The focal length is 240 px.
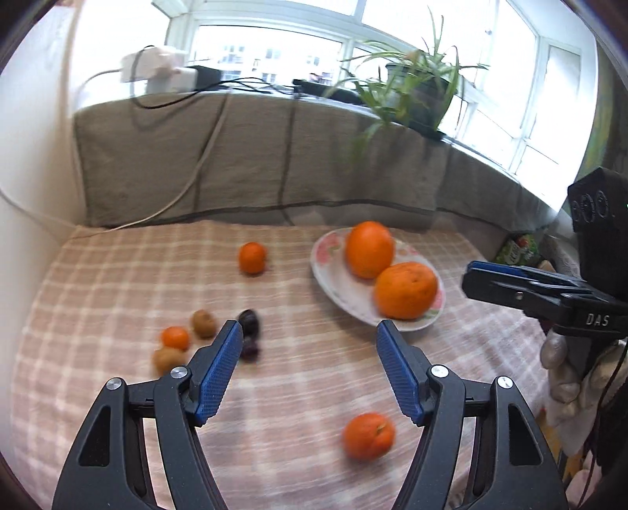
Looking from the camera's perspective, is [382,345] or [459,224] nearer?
[382,345]

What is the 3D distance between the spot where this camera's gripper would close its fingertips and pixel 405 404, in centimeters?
7.1

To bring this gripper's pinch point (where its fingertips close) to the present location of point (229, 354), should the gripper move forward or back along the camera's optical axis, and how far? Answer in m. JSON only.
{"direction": "back", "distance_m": 0.033}

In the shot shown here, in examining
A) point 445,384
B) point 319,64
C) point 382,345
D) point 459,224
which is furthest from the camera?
point 319,64

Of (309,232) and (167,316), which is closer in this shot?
(167,316)

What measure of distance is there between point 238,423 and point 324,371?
0.09 meters

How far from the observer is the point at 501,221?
0.55 metres

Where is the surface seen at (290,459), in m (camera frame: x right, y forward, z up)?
(-0.015, 0.139, -0.153)

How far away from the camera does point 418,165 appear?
0.38 m

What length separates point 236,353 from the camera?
0.346 feet

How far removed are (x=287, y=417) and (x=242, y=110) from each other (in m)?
0.35

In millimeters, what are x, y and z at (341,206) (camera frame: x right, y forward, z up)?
(57, 422, 97)

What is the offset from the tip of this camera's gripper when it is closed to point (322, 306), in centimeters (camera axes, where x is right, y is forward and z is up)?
(1.5, 14.1, -1.8)

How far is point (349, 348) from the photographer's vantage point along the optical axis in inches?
9.25

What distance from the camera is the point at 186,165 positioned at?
0.968ft

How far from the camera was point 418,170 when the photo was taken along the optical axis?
0.38 meters

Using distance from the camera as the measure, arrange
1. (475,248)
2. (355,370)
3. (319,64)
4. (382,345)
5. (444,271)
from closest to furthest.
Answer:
(382,345)
(355,370)
(444,271)
(475,248)
(319,64)

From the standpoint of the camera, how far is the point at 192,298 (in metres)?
0.24

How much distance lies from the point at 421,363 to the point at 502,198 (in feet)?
2.23

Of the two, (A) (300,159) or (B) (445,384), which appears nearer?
(B) (445,384)

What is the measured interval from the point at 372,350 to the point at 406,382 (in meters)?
0.17

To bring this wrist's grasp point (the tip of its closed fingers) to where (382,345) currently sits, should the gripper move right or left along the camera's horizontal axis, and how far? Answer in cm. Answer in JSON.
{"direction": "right", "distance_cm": 3.5}

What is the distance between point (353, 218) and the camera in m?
0.45

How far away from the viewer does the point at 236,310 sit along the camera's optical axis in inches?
9.56

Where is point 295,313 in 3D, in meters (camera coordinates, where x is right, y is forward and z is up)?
(-0.015, 0.257, -0.057)

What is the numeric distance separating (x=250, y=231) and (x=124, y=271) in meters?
0.19

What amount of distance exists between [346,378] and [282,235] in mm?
227
